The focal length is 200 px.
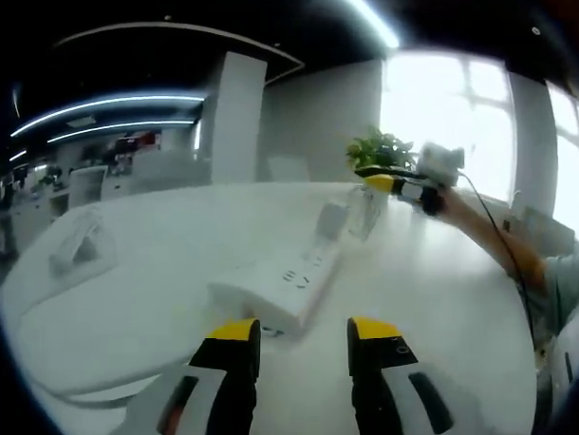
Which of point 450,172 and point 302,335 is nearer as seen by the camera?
point 302,335

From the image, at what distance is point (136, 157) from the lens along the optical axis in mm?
848

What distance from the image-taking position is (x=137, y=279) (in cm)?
18.9

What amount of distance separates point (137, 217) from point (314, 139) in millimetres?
2739

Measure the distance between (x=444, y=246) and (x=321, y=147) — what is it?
258.1 cm

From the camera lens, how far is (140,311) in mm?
147

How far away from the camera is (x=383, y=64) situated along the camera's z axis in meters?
1.778

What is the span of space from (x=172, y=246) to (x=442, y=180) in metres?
0.440

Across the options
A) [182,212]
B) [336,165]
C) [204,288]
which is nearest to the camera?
[204,288]

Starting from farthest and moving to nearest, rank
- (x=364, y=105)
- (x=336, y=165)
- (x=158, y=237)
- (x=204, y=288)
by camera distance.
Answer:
(x=336, y=165), (x=364, y=105), (x=158, y=237), (x=204, y=288)

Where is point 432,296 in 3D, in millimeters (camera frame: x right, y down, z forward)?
(189, 104, 202)

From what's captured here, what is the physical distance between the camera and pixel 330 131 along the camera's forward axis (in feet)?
8.392

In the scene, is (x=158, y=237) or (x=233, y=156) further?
(x=233, y=156)

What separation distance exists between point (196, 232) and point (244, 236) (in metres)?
0.092

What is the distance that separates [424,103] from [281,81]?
2393 mm

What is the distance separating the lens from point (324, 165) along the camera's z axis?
2.740m

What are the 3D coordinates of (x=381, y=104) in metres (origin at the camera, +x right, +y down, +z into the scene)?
(1.093, -1.387, 1.991)

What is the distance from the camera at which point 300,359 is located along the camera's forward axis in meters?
0.131

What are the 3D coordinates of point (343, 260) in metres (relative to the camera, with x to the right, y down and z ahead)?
(0.080, 0.065, 0.290)

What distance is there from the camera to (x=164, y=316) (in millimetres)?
150

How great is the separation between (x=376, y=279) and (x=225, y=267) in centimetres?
20.2

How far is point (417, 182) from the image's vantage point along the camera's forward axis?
10.29 inches

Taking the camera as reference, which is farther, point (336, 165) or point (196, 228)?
point (336, 165)
